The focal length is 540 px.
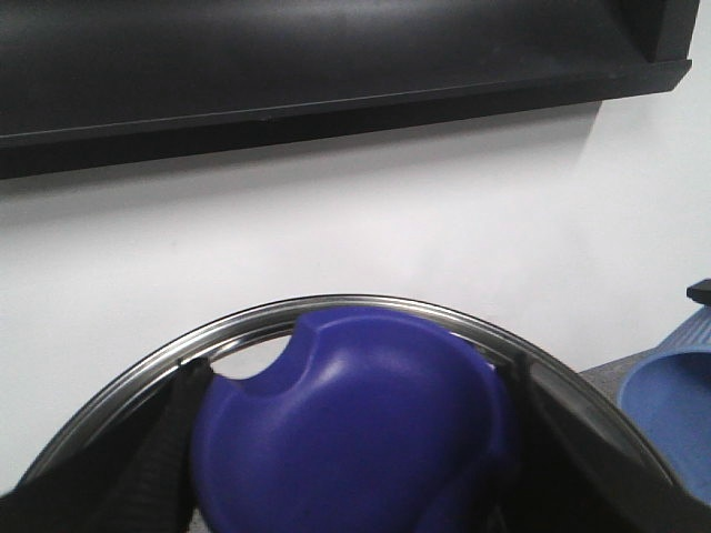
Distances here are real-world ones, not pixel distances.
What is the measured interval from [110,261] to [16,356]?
0.296 ft

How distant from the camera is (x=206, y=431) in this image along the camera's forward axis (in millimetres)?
90

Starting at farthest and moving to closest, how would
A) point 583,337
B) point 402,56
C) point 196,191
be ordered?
point 583,337, point 196,191, point 402,56

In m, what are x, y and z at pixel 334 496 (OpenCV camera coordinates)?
(-0.004, 0.043, 0.092)

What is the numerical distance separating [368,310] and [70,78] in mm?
252

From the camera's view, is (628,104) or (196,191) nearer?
(196,191)

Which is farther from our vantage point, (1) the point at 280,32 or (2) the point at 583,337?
(2) the point at 583,337

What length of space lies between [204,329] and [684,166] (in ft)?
1.798

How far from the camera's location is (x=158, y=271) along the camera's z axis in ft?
1.281

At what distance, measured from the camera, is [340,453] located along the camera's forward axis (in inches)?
3.71

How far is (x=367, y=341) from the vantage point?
10.6 centimetres

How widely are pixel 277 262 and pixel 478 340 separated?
0.260 meters

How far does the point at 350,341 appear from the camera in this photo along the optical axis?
10.6 cm

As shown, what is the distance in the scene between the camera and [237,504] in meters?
0.087

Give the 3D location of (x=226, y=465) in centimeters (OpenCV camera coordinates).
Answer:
(-2.1, 3.6, 8.9)

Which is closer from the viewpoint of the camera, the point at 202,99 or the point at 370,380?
the point at 370,380

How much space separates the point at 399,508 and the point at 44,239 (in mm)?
339

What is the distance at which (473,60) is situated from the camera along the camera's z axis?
37.0 cm

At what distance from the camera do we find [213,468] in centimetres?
8.9

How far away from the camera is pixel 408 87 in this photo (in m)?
0.349

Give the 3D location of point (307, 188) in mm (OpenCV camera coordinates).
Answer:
(-38, -41, 414)

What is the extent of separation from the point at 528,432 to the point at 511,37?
1.153ft

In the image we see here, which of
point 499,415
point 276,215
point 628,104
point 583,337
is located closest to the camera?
point 499,415
